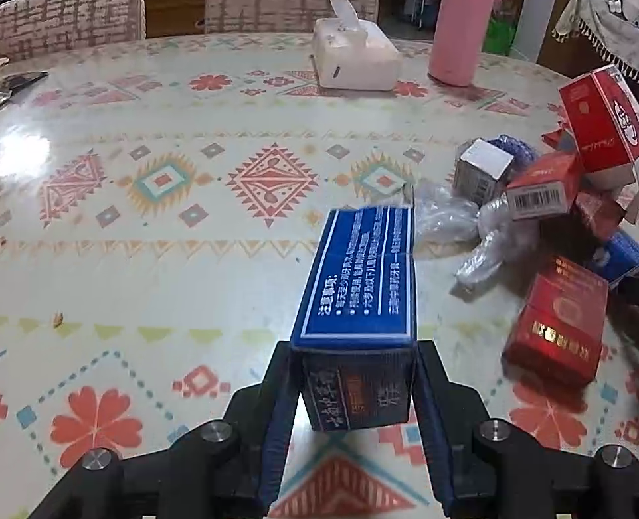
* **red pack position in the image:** (555, 330)
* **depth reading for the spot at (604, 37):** 1.165 m
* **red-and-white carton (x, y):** (607, 124)
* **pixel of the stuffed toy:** not in frame
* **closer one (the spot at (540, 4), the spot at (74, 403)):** the spot at (74, 403)
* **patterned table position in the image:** (127, 283)
